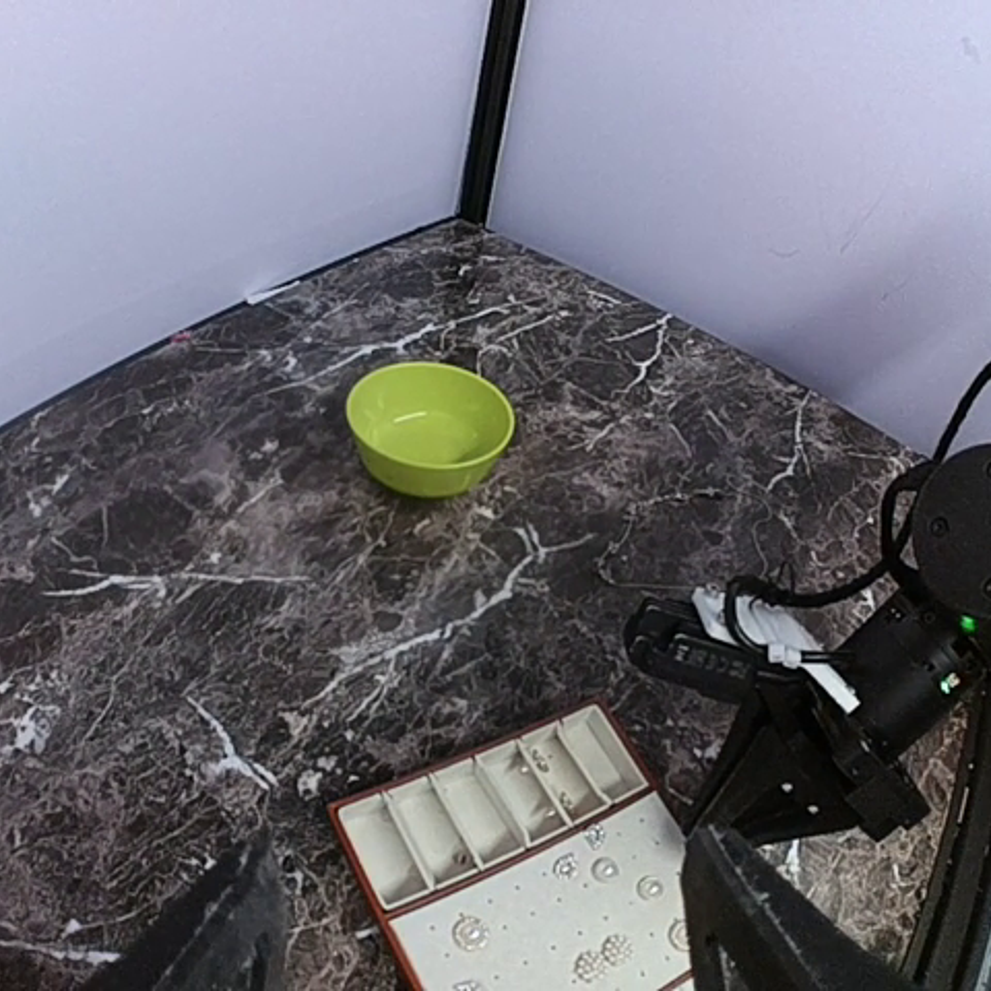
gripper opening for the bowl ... 11.0 cm
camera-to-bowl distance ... 52.2 cm
